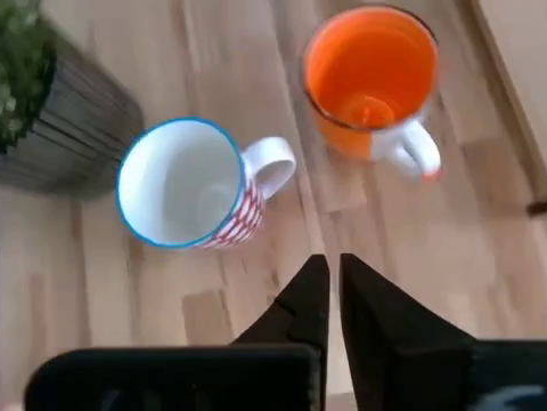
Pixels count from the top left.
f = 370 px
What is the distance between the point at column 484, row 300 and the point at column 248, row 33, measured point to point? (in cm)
32.4 cm

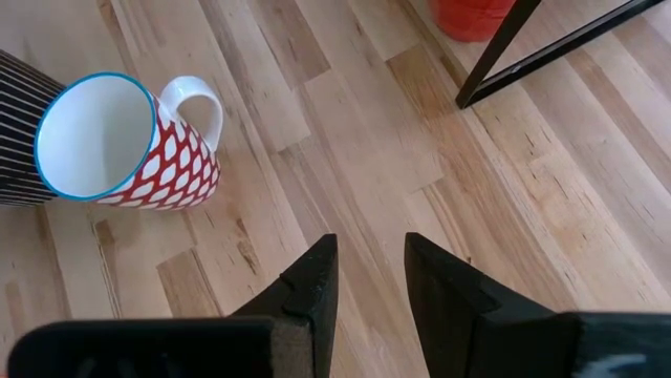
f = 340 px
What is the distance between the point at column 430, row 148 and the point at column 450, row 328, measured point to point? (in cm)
23.2 cm

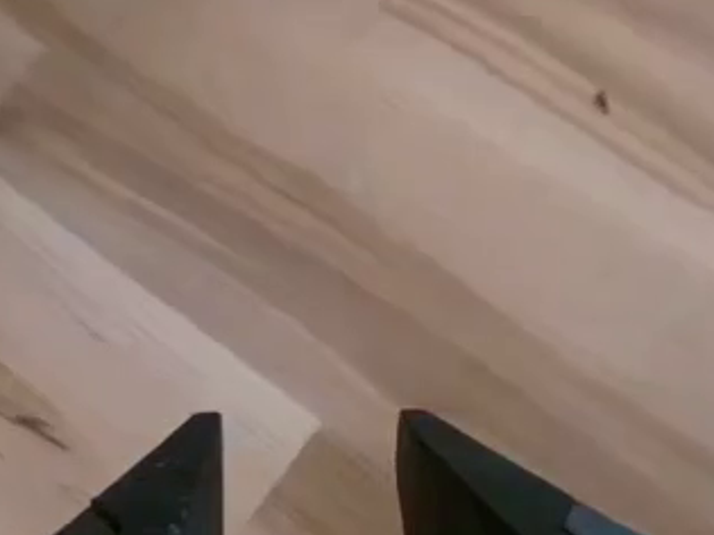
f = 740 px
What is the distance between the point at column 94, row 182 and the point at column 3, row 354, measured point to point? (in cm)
5.9 cm

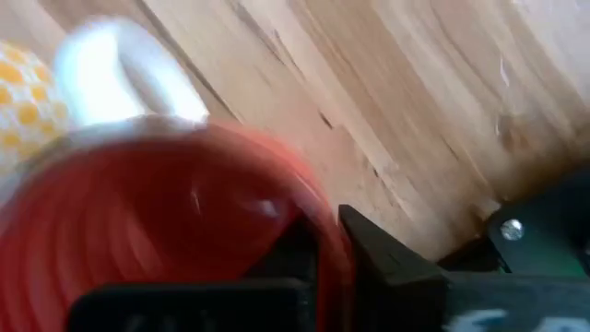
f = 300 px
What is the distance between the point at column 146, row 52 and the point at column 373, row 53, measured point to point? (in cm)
11.6 cm

